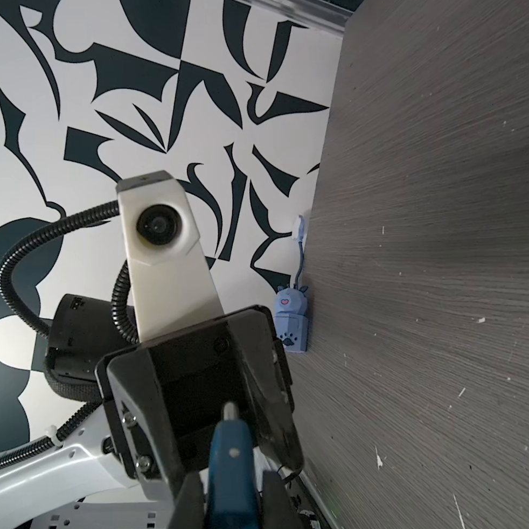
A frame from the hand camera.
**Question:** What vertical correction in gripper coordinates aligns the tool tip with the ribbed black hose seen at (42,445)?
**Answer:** Down by 7.4 in.

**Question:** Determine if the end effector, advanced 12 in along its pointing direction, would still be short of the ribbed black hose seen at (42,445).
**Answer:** No.

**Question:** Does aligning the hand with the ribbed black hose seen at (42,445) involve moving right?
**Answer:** No.

